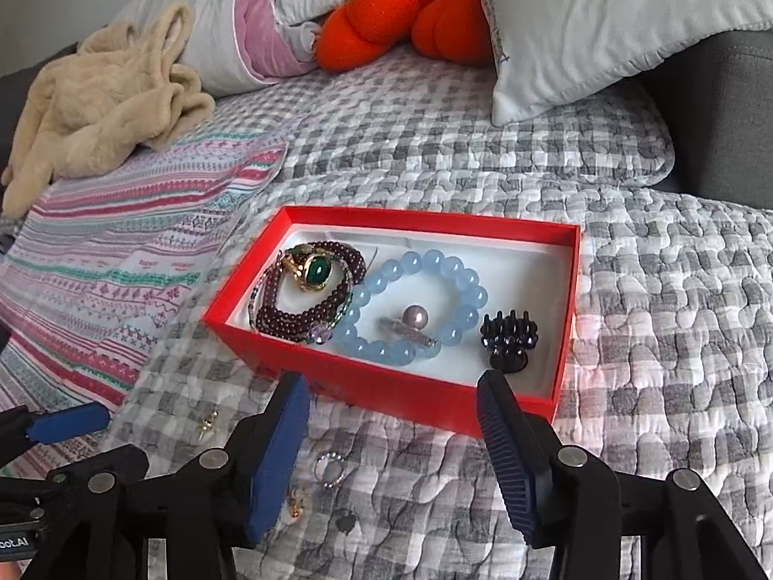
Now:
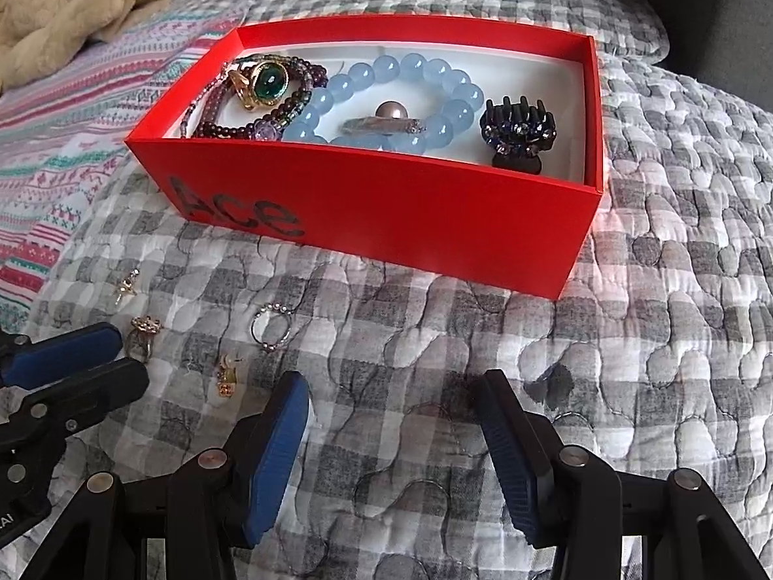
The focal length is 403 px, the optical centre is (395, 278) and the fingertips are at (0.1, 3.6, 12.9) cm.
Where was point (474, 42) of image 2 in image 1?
[482, 235]
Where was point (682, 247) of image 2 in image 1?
[657, 392]
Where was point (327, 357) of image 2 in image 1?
[371, 494]
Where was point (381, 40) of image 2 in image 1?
[407, 230]
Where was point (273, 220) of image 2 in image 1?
[327, 386]
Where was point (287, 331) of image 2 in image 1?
[341, 474]
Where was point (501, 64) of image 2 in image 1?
[504, 254]
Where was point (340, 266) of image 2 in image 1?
[380, 424]
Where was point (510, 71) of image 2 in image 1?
[511, 260]
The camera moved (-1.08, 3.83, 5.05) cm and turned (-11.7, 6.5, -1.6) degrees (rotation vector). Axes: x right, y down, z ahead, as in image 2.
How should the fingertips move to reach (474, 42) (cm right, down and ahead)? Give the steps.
Same point in image 1: (482, 235)
Lens distortion: too large to triangulate
Depth ~ 15.0 cm
Right of the camera ~ 3.4 cm
Down from the camera ~ -10.1 cm
Offset = (right, down, depth) - fingertips = (3.4, -10.1, 15.0) - (0.1, 3.6, 12.9) = (3.3, -13.7, 2.1) cm
Between the fingers? no
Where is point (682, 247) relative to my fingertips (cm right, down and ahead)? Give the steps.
Same point in image 1: (657, 392)
Lens distortion: significant, but it mostly cancels in the depth
With the camera's turn undone = (657, 392) rotated by (11.7, -6.5, 1.6) degrees = (587, 308)
Shift in x = 587 - 682 = -95 px
Pixels from centre = 587 - 395 = 192 px
Depth = (focal length * move right - pixels from centre * move ahead) / shift = (403 * (-1.08) - 192 * 5.05) / (-95) = (-435.24 - 969.6) / (-95) = -1404.84 / (-95) = 14.8 cm
Right of the camera ~ 13.0 cm
Down from the camera ~ -1.4 cm
Offset = (right, down, depth) - fingertips = (13.0, -1.4, 14.8) - (0.1, 3.6, 12.9) = (12.9, -5.0, 1.9) cm
Between the fingers? no
